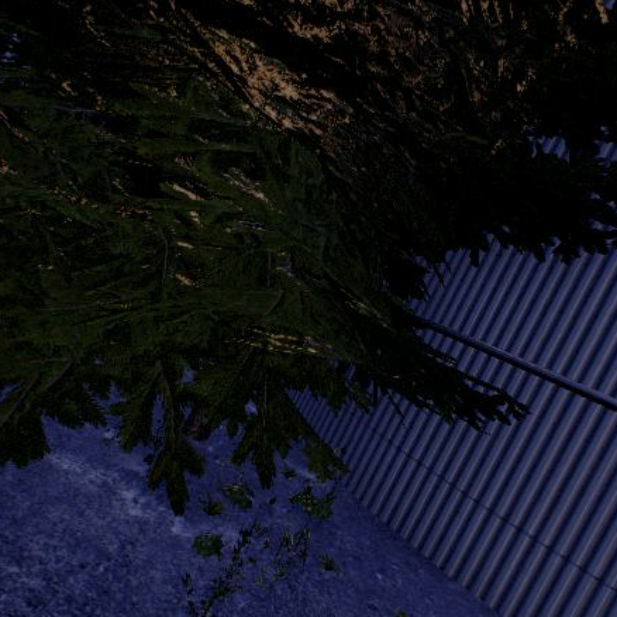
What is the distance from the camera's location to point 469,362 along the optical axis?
5.90 metres

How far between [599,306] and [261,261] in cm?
398

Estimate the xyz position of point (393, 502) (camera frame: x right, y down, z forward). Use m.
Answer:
(1.20, 2.72, 5.94)

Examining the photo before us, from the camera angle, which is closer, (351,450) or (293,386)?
(293,386)

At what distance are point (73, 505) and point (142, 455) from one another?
1284 mm

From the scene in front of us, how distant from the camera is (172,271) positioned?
3890mm

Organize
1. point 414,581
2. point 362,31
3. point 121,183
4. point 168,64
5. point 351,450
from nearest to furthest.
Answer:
point 362,31, point 168,64, point 414,581, point 121,183, point 351,450

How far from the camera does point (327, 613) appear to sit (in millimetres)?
3523

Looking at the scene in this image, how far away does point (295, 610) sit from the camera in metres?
3.40

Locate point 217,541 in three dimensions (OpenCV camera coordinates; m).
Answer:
(-0.74, 1.94, 3.63)

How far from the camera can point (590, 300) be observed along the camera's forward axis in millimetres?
5157

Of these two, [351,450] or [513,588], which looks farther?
[351,450]

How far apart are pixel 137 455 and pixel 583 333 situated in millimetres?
5273

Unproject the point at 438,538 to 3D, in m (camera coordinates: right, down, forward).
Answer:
(1.68, 2.98, 5.37)

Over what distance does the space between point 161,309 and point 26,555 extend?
183cm

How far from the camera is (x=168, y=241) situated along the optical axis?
4.16m

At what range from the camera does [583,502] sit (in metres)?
4.60

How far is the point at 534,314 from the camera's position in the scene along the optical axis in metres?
5.54

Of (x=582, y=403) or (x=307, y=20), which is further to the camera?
(x=582, y=403)

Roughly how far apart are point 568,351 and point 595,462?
132 cm

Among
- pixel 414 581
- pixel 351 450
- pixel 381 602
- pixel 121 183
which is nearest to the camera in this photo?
pixel 381 602

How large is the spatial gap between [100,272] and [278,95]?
2097mm

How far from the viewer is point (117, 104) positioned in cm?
380
